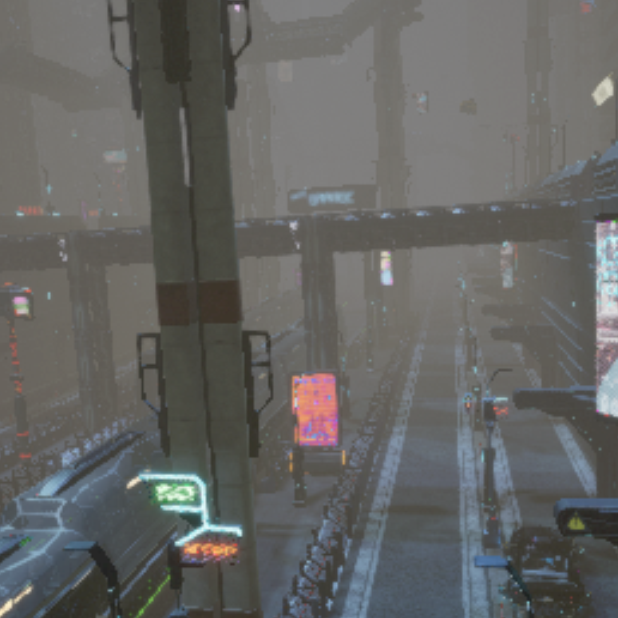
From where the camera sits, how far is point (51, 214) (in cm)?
6958

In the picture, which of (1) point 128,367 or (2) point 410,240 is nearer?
(2) point 410,240

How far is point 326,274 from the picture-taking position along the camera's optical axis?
40.6 metres

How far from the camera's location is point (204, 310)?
64.5ft

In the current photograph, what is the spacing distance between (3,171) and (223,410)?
64858mm

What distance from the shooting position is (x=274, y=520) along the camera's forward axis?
30142 millimetres

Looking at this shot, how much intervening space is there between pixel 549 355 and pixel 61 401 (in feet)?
112

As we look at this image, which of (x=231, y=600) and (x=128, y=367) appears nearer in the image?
(x=231, y=600)

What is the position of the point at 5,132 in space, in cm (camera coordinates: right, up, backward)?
(-3156, 1798, -7835)

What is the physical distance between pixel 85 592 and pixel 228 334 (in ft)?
24.0

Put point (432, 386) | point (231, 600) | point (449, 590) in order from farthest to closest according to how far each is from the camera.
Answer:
point (432, 386) > point (449, 590) > point (231, 600)

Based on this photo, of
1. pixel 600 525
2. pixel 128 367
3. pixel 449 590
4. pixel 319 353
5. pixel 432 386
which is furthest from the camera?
pixel 128 367

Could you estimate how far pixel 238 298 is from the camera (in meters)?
19.8

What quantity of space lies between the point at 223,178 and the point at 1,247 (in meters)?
28.3

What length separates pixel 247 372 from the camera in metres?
20.0

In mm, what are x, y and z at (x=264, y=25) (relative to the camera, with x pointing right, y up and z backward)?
(-4456, 26398, -73205)

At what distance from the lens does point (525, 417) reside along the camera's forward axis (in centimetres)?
4437

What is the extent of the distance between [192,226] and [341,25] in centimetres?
5749

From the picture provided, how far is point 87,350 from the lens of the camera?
43.4m

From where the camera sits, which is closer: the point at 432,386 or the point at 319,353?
the point at 319,353

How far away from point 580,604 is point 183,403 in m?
12.5

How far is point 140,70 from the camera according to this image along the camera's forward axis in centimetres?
1938

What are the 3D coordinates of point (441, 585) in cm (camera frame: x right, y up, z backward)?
(412, -882, -2413)
